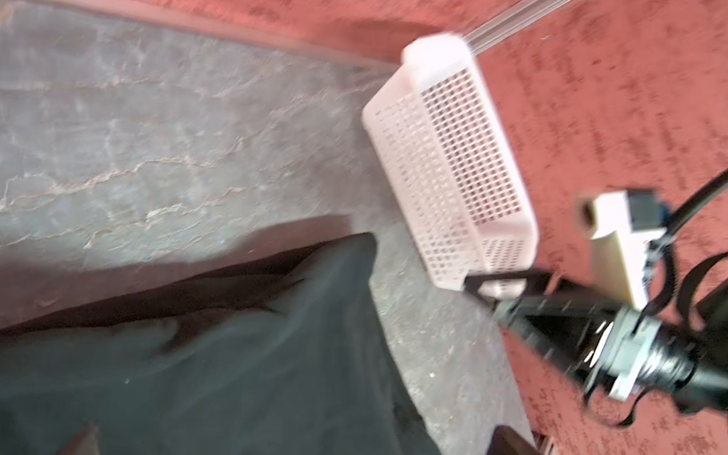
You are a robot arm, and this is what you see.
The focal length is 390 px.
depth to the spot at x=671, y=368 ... 34.7 centimeters.
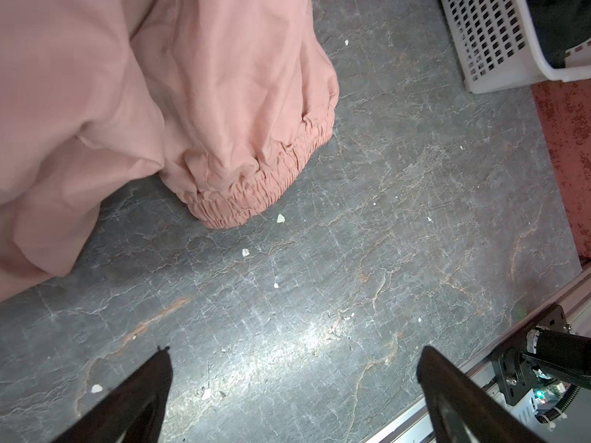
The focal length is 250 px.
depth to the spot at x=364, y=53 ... 33.6 centimeters.
